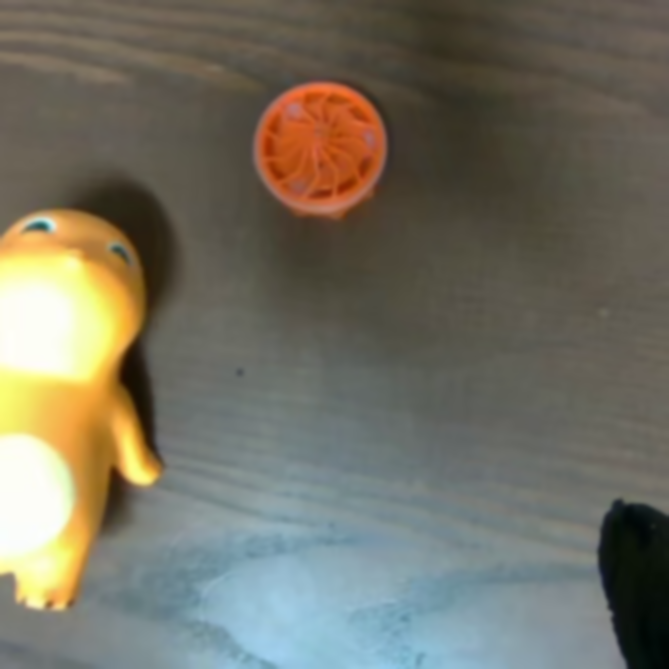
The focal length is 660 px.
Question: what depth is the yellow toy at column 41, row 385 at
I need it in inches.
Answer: 8.9 inches or so.

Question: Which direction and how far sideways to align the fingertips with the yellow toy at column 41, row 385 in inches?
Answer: Looks like 3.3 inches to the left.

